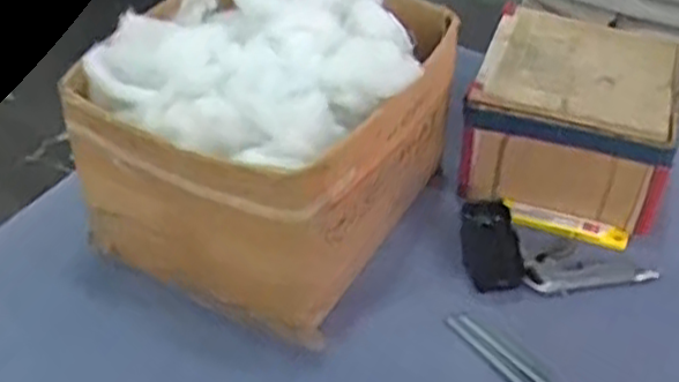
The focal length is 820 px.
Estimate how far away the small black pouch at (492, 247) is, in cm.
83.2
